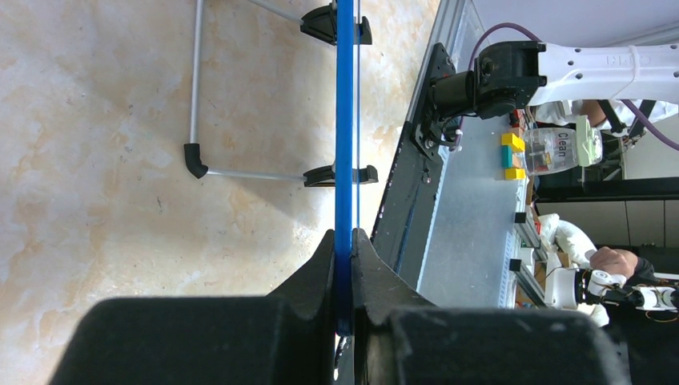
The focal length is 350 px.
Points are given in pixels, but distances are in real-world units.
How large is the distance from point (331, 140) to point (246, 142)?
106 mm

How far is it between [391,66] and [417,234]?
23.5 centimetres

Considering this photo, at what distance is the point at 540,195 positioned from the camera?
441.6cm

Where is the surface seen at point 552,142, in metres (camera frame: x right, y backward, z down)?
(0.520, -0.864, -0.126)

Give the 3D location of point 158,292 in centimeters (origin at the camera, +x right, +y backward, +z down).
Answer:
(-12.6, -23.2, 6.7)

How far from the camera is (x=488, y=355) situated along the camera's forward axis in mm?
30

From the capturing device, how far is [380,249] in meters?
0.43

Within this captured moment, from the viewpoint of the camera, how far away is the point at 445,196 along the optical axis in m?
0.57

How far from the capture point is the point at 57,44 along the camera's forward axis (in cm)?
19.6

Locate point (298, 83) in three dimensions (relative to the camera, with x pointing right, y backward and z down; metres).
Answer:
(-0.046, -0.338, -0.106)

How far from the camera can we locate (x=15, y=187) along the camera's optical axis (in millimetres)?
181

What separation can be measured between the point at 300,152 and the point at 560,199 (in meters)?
4.88

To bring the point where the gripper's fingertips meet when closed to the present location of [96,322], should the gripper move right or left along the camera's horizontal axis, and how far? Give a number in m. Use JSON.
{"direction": "left", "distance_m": 0.024}

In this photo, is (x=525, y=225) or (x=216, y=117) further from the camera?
(x=525, y=225)

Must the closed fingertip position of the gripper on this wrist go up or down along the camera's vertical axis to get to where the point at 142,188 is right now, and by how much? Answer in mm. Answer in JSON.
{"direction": "up", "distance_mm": 22}

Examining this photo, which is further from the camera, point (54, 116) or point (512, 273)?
point (512, 273)

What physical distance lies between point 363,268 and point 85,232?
190 millimetres

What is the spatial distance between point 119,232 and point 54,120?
0.240 feet

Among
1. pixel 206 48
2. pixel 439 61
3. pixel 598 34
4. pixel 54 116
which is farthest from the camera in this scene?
pixel 598 34

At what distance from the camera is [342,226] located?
0.389ft

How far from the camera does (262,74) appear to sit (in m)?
0.30

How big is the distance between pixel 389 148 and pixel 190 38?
0.27 meters

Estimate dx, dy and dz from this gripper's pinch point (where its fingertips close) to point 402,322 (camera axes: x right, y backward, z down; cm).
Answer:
(0.6, 11.6, -0.7)

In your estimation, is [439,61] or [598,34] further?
[598,34]

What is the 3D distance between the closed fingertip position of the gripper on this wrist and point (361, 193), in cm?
26.0

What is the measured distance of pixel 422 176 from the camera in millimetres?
511

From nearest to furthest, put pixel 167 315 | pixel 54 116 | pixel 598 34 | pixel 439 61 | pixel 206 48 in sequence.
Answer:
1. pixel 167 315
2. pixel 54 116
3. pixel 206 48
4. pixel 439 61
5. pixel 598 34
